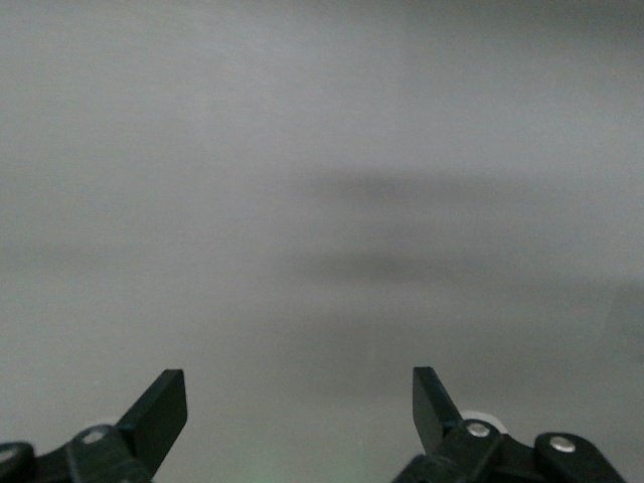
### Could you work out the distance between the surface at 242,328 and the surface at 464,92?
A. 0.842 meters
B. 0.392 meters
B. 0.392 meters

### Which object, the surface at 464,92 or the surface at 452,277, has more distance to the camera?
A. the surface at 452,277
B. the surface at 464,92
A. the surface at 452,277

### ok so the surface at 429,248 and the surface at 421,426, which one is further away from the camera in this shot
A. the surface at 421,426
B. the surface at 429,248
B. the surface at 429,248

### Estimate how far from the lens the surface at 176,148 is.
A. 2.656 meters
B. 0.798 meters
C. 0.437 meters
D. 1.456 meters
C. 0.437 meters

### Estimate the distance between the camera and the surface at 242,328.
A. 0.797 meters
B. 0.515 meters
B. 0.515 meters

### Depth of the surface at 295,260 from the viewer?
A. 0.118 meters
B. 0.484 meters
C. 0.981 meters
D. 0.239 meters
B. 0.484 meters

